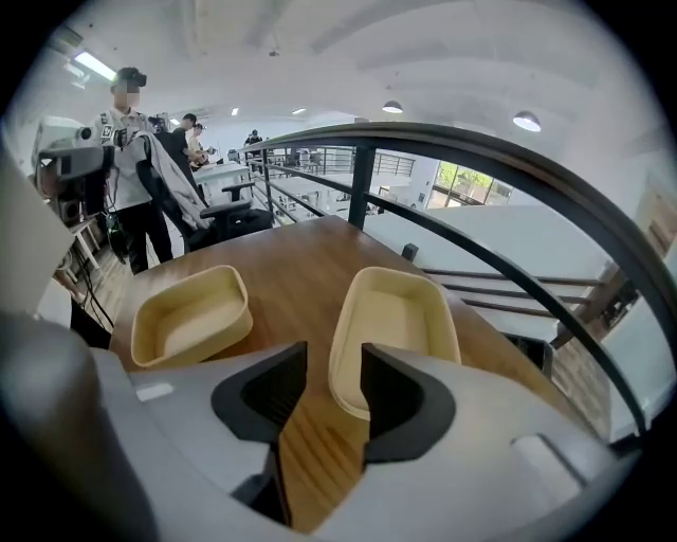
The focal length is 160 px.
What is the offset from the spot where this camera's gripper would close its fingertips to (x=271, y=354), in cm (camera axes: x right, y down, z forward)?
(-2.8, -0.6, -3.2)

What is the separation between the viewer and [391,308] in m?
0.225

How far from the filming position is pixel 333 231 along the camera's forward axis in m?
0.417

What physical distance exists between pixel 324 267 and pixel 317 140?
25.27 inches

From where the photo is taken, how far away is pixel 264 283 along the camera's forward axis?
0.849 feet

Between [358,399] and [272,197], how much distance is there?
185.6 centimetres

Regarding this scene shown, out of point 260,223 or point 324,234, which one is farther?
point 260,223

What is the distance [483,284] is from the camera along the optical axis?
4.283ft

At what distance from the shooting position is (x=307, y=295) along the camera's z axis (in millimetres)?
247

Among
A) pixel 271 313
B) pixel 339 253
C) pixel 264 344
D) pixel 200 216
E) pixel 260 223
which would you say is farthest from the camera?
pixel 260 223

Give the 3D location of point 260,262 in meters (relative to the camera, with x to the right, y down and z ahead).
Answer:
(-0.151, -0.006, 0.300)

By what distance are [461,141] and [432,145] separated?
70mm

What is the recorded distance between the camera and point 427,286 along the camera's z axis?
0.209m

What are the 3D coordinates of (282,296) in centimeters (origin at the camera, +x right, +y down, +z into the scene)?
(-8.5, 5.0, 24.1)

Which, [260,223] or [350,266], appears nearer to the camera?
[350,266]

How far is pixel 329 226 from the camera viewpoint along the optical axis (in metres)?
0.440

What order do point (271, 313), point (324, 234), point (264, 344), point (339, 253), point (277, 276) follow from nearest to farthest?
point (264, 344), point (271, 313), point (277, 276), point (339, 253), point (324, 234)

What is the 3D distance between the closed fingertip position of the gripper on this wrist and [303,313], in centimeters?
12.3

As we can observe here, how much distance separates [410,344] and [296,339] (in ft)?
0.487

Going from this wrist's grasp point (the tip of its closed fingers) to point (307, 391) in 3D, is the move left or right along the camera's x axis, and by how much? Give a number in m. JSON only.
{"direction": "left", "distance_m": 0.025}

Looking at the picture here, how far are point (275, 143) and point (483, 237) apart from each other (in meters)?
2.018

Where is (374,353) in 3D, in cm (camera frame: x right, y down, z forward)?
(2.2, 5.0, 8.2)

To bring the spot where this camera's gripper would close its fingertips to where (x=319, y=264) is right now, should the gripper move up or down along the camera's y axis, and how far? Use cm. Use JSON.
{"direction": "up", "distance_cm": 5.5}

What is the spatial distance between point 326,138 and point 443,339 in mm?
749

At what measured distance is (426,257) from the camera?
186.4 cm

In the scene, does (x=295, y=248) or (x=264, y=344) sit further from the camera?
(x=295, y=248)

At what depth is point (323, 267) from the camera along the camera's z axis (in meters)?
0.302
